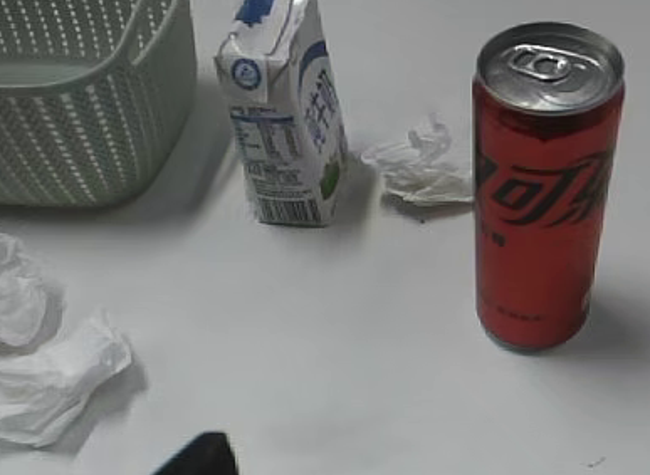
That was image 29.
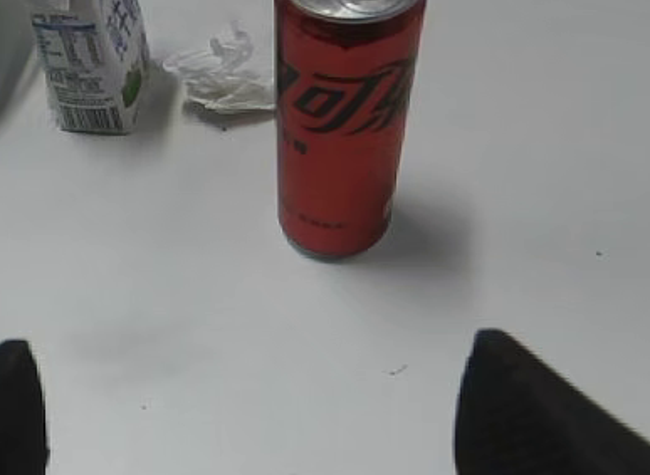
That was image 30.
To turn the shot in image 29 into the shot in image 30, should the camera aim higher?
no

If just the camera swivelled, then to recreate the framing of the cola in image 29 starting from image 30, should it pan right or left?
left

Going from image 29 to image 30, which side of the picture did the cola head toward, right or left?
left

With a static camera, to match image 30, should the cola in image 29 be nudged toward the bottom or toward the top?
toward the top

